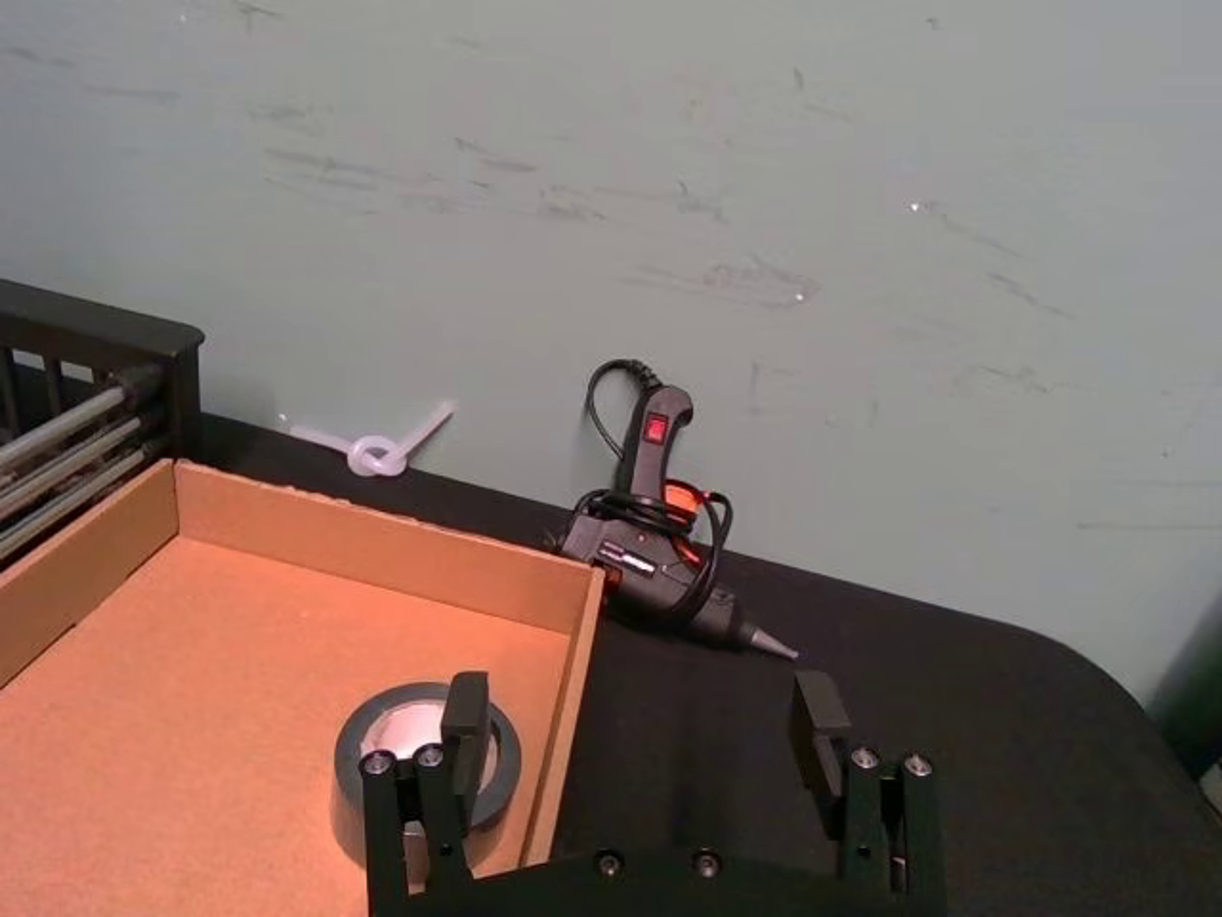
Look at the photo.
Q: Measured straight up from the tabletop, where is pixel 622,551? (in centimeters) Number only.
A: 3.6
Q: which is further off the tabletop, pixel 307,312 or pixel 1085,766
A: pixel 307,312
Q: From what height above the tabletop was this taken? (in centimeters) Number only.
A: 23.5
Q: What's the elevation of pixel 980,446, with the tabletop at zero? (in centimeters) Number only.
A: 9.9
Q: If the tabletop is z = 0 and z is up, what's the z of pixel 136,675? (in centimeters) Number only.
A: 0.0
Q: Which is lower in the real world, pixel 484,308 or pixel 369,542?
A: pixel 369,542
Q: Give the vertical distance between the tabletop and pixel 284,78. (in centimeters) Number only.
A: 18.9
